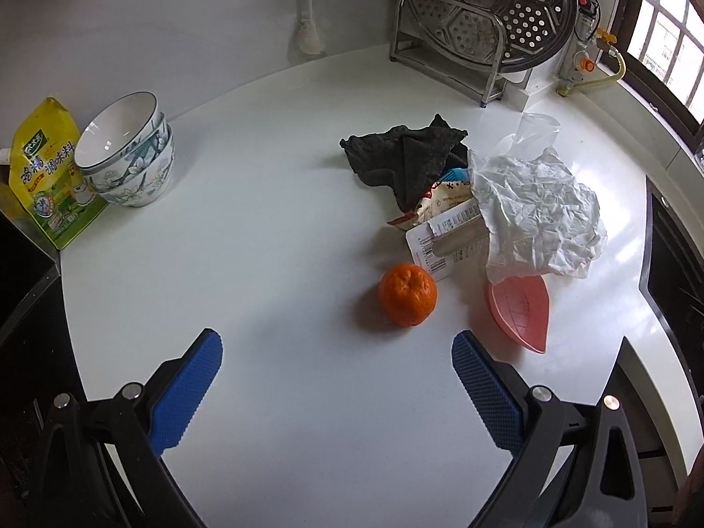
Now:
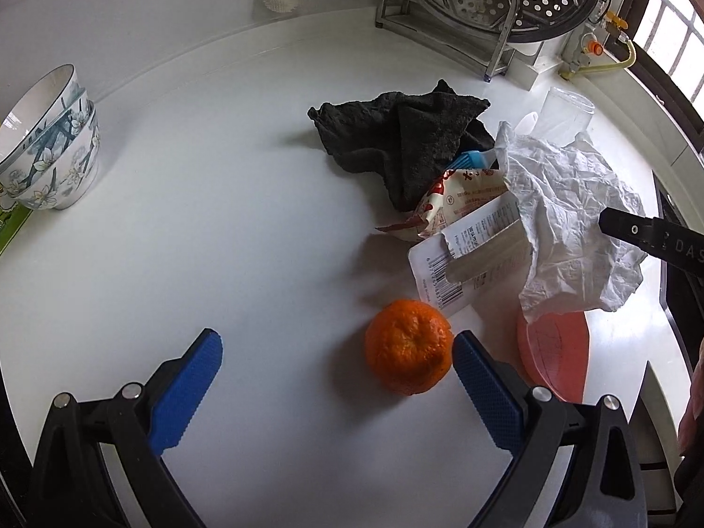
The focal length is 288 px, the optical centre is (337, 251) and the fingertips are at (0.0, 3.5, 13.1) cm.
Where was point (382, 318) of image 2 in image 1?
[388, 273]
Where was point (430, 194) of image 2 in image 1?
[422, 198]
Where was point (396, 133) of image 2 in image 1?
[402, 157]
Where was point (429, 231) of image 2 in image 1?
[421, 222]
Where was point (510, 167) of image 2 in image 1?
[476, 180]
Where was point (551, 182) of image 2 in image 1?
[512, 187]
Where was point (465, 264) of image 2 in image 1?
[446, 244]
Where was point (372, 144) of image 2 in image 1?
[385, 165]
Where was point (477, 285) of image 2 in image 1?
[457, 259]
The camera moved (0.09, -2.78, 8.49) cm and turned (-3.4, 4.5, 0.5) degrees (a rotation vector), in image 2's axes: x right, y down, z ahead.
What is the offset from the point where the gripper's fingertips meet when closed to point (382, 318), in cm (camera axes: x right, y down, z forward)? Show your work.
Match in image 1: (388, 273)
Lens distortion: small
With the camera's turn undone = (388, 273) rotated by (3.4, -4.5, -0.5) degrees = (365, 255)
Parallax in y = 255 - 318 = -63 px
Pixels from centre = 255 - 251 = 4 px
Depth = (focal length · move down - pixels from centre · move ahead) / parallax = (288 · (-2.78) - 4 · 8.49) / (-63) = (-800.64 - 33.96) / (-63) = -834.6 / (-63) = 13.2 cm
Right of the camera ≈ 2.2 cm
Down from the camera ≈ 3.2 cm
Offset = (right, down, depth) - fingertips = (2.2, 3.2, 13.2) - (0.0, 3.5, 13.1) = (2.2, -0.3, 0.1) cm
Would the fingertips close on that exact spot? maybe
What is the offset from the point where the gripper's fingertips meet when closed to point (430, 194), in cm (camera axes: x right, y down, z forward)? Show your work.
Match in image 1: (422, 198)
Lens distortion: small
With the camera's turn undone = (422, 198) rotated by (3.4, -4.5, -0.5) degrees = (398, 181)
Parallax in x = 398 - 430 = -32 px
Pixels from centre = 398 - 337 = 61 px
Depth = (focal length · move right - pixels from centre · move ahead) / parallax = (288 · 0.09 - 61 · 8.49) / (-32) = (25.92 - 517.89) / (-32) = -491.97 / (-32) = 15.4 cm
Right of the camera ≈ 5.3 cm
Down from the camera ≈ -3.2 cm
Offset = (right, down, depth) - fingertips = (5.3, -3.2, 15.4) - (0.0, 3.5, 13.1) = (5.3, -6.7, 2.3) cm
Would the fingertips close on that exact spot? no
